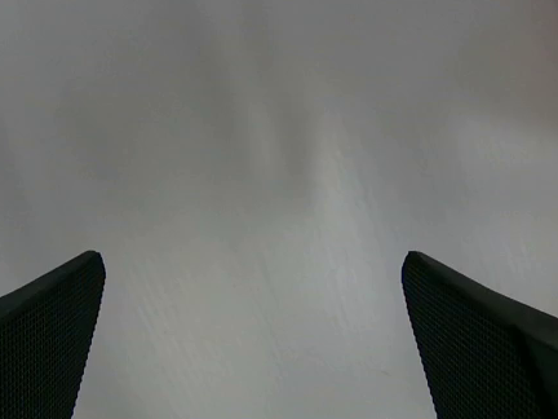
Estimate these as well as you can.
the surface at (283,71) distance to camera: 283 mm.
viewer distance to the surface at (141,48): 277 mm.
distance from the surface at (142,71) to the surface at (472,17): 185 mm.
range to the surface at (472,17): 281 mm.
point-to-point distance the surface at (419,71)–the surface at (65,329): 236 mm.
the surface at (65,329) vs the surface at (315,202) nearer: The surface at (65,329).
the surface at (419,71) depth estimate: 286 mm.
